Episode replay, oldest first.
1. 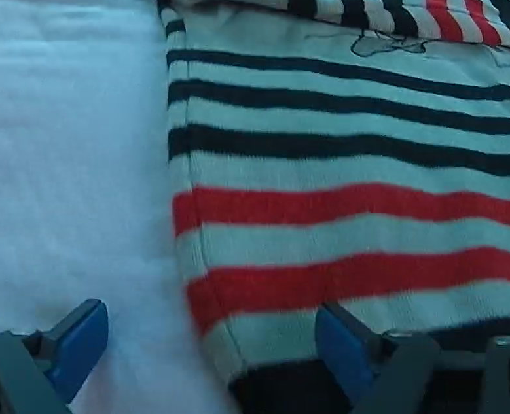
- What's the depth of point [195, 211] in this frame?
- ~18.2 centimeters
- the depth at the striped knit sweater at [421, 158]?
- ~22.9 centimeters
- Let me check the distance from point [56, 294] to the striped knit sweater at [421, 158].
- ~17.4 centimeters
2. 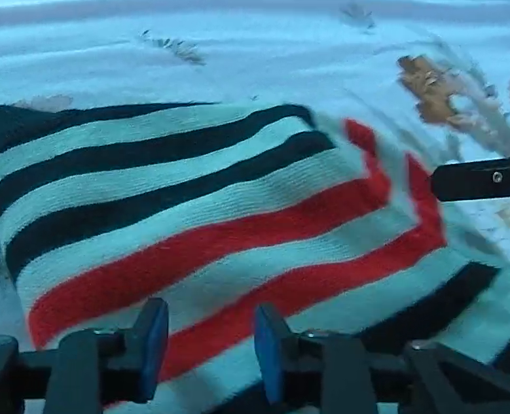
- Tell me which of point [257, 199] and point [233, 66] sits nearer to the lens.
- Point [257, 199]
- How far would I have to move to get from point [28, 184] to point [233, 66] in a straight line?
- ~21.4 centimeters
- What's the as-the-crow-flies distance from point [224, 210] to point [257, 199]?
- ~1.7 centimeters
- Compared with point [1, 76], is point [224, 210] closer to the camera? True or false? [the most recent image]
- True
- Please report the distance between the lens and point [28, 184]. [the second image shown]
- ~20.4 centimeters
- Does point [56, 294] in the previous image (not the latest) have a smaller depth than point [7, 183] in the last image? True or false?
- True
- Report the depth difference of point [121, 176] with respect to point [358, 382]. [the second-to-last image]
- ~9.2 centimeters
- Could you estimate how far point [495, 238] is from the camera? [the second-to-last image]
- ~20.3 centimeters
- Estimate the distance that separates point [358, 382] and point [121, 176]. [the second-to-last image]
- ~13.3 centimeters
